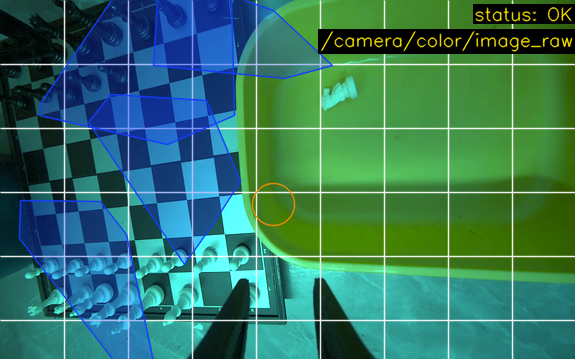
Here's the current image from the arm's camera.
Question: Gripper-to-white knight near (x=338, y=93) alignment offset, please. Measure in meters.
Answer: 0.05 to the right, 0.07 up

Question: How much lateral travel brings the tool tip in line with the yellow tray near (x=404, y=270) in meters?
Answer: 0.08 to the right

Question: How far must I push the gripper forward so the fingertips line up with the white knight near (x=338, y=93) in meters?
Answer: 0.12

